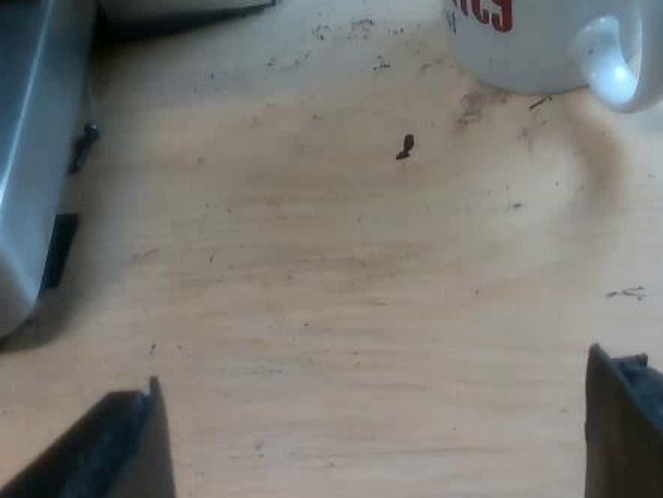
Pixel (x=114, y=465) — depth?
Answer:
Around 0.094 meters
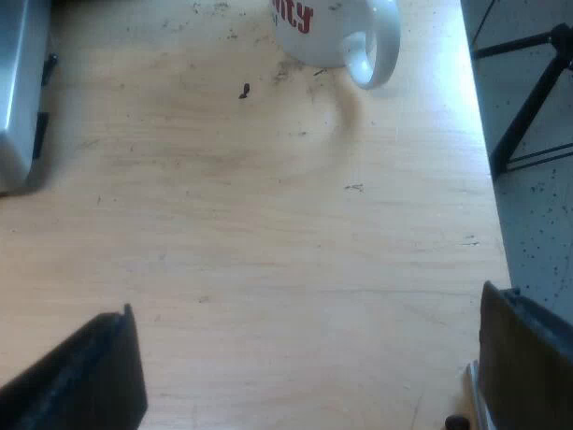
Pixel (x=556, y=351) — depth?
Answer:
Around 0.080 meters
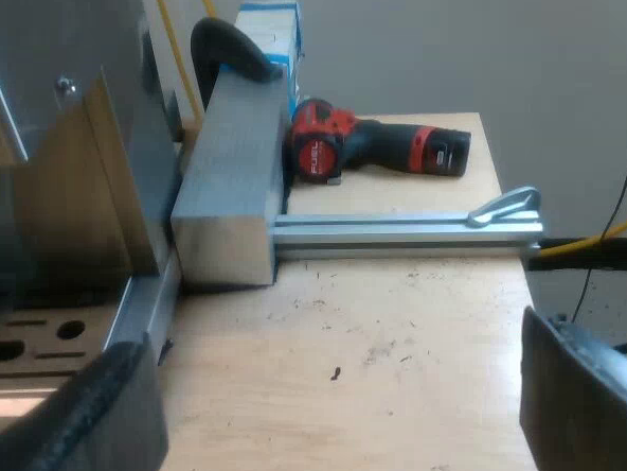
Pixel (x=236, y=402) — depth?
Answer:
Around 0.479 meters
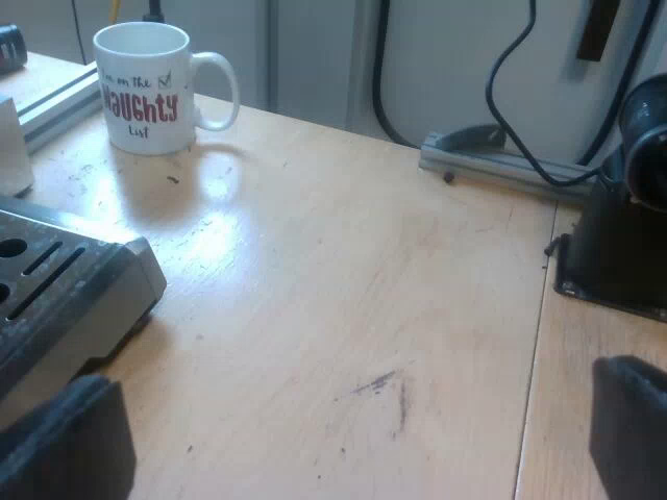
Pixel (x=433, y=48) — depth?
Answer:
Around 1.268 meters
